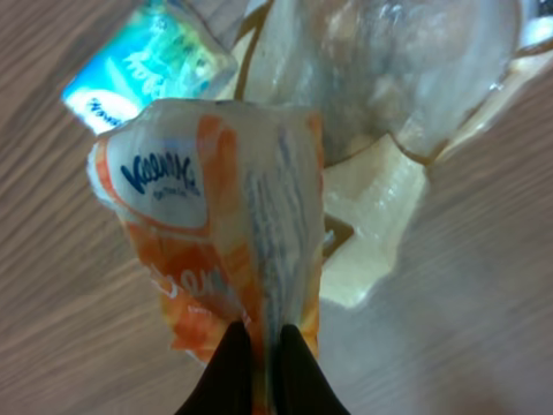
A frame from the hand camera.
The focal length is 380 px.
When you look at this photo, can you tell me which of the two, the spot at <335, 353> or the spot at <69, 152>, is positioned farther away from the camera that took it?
spot at <335, 353>

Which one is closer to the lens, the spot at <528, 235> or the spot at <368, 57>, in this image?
spot at <368, 57>

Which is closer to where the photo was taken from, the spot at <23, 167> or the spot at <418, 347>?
spot at <23, 167>

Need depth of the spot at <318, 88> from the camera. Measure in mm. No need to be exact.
206

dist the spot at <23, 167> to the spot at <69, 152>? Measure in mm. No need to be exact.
32

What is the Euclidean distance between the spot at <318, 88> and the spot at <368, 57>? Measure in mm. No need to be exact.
31

